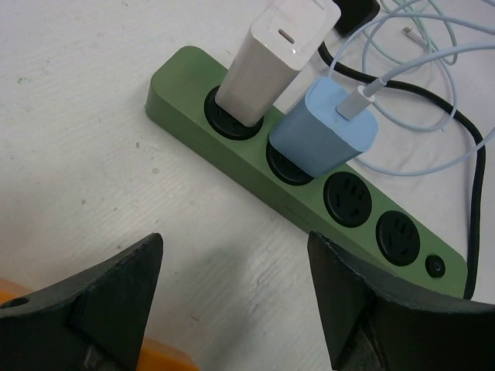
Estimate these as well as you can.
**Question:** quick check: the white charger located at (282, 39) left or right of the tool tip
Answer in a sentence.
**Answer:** Compared with the jaws, the white charger located at (282, 39) is off to the right.

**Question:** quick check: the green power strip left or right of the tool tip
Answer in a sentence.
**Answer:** Compared with the jaws, the green power strip is off to the left.

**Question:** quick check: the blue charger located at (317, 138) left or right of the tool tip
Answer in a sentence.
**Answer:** Compared with the jaws, the blue charger located at (317, 138) is off to the right.

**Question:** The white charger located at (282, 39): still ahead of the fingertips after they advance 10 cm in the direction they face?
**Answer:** no

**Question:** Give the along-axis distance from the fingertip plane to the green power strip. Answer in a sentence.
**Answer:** In the gripper's forward direction, the gap from the tips to the green power strip measures 8.0 cm.

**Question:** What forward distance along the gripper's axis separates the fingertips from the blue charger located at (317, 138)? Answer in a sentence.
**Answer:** Looking down the gripper's axis, the fingertips are behind the blue charger located at (317, 138) by 4.0 cm.

